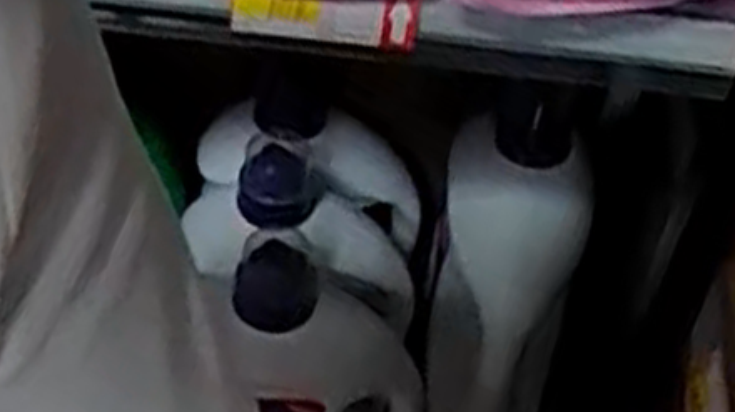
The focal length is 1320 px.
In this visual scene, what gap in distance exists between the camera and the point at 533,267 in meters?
1.04

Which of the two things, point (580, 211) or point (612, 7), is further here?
point (580, 211)

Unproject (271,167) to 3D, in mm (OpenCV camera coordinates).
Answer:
(-74, -29, 1011)

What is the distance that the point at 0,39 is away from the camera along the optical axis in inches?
9.57

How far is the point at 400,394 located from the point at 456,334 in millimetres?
103

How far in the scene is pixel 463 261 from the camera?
1.06 metres

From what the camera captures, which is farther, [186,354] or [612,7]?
[612,7]

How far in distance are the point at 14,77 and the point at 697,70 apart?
0.51m

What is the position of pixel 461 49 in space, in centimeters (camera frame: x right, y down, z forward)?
(4.9, -8.1, 68.8)

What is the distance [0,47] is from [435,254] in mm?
849

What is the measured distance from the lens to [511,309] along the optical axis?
3.460 feet

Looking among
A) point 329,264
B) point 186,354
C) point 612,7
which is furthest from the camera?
point 329,264

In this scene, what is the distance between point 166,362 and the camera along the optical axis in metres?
0.32

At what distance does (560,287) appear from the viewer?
3.410 feet

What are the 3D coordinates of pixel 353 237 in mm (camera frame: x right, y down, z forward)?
(-11, 25, 1020)

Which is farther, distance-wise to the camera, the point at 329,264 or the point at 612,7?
the point at 329,264

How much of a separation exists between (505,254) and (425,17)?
41.7cm

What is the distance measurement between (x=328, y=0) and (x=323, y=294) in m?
0.37

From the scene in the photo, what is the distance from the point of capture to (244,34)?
69.5 centimetres

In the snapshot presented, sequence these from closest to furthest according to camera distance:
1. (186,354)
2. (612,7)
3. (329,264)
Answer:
(186,354), (612,7), (329,264)

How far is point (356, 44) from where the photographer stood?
69.1cm

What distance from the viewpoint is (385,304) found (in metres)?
1.03

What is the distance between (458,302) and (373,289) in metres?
0.09
